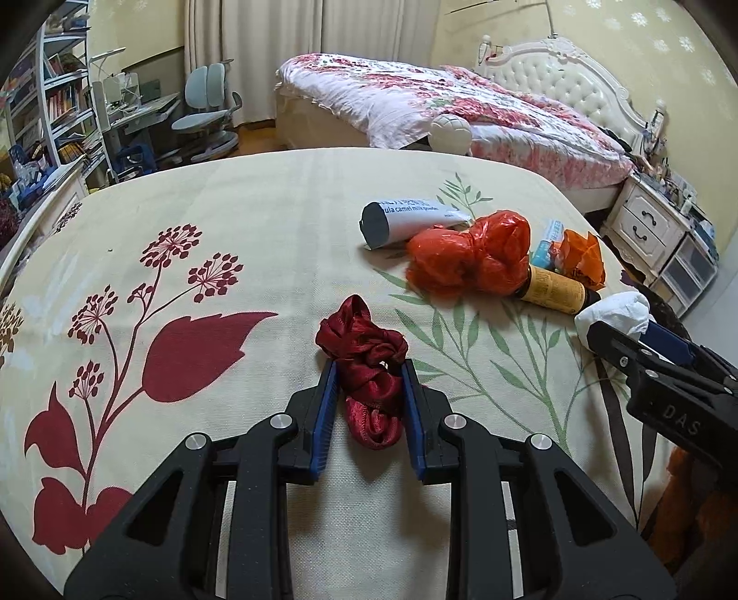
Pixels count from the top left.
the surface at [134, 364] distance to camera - 118 millimetres.
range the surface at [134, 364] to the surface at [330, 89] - 1047 millimetres.
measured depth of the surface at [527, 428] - 116 millimetres.
